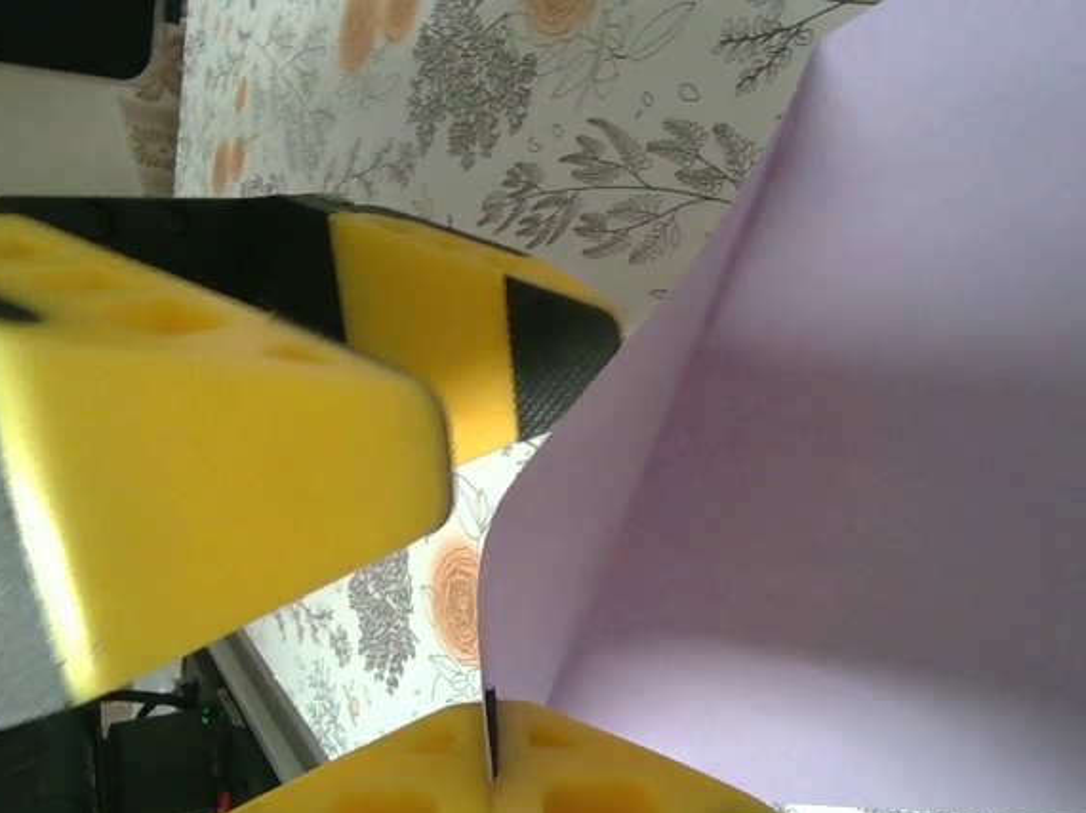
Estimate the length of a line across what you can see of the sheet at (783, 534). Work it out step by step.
Real size ≈ 13.4 cm
Opposite edges: (783, 124), (783, 800)
Apparent size = 800 − 124 = 676 px
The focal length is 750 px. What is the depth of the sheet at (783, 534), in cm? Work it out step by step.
Depth = focal length × real size ÷ apparent size = 750 × 13.4 ÷ 676 = 14.9 cm
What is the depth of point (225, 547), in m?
0.067
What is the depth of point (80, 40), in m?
0.115
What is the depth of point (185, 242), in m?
0.134
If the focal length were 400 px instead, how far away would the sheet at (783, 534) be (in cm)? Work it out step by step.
Depth = focal length × real size ÷ apparent size = 400 × 13.4 ÷ 676 = 7.9 cm
